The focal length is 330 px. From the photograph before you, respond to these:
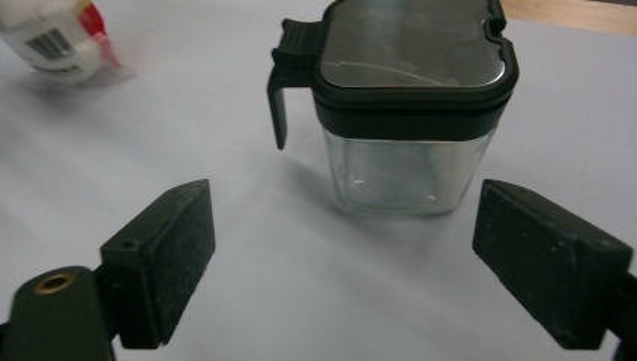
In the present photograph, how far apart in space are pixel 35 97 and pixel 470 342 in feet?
1.283

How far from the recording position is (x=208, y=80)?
275 mm

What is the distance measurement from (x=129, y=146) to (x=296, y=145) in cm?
12.9

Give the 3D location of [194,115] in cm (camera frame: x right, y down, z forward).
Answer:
(-9.6, -5.0, 25.3)

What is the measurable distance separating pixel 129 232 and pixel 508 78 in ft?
0.386

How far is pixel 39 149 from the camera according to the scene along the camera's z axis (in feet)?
0.843

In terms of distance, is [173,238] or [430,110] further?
[430,110]

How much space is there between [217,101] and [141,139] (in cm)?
6.3

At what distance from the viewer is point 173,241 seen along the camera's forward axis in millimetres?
72

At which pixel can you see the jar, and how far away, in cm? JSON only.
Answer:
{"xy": [413, 113], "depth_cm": 11.3}

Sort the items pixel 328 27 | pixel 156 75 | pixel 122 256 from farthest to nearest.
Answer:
pixel 156 75 > pixel 328 27 > pixel 122 256

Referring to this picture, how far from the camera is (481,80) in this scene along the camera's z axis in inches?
4.24

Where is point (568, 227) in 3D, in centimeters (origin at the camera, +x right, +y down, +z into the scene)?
(5.2, 1.0, 6.7)

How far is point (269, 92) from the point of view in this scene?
0.151 meters

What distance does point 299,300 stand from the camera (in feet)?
0.540

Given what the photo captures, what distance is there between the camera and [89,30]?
0.256 meters

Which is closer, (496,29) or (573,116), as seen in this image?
(496,29)

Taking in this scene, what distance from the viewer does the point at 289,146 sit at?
22.2 centimetres
